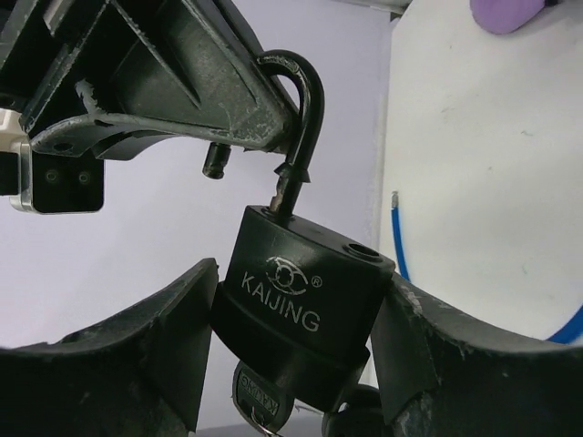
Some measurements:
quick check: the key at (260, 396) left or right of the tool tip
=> The answer is left.
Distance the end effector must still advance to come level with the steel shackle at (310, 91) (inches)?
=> Approximately 1.0 inches.
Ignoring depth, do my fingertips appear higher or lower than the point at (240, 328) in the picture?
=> The fingertips are higher in the picture.
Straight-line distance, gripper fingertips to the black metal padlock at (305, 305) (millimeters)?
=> 42 millimeters, roughly.
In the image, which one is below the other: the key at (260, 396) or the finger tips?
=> The key at (260, 396) appears below the finger tips in the image.
